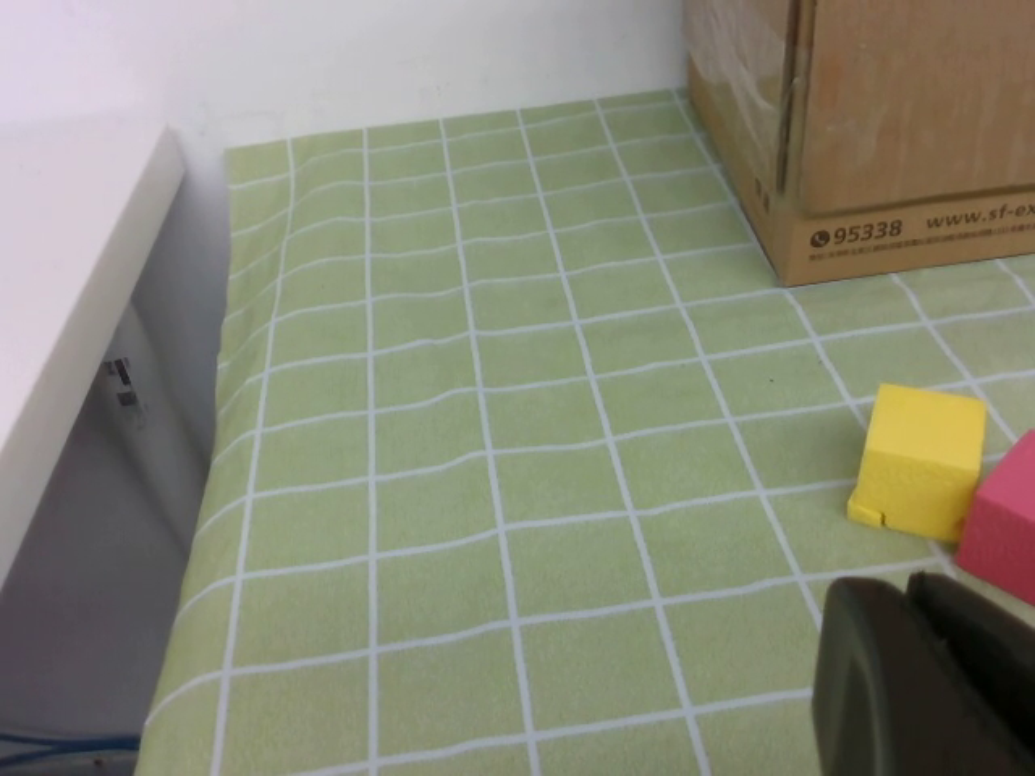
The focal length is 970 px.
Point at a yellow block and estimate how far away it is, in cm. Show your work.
Position in the image: (922, 461)
Edges: (905, 530), (936, 391)
Size in the image = √((936 - 905)² + (530 - 391)²) = 142 px
Real size ≈ 5.0 cm
Depth = focal length × real size / size in the image = 970 × 5.0 / 142 = 34.2 cm
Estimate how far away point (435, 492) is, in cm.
38.7
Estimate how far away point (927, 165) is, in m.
0.415
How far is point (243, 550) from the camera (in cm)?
37.5
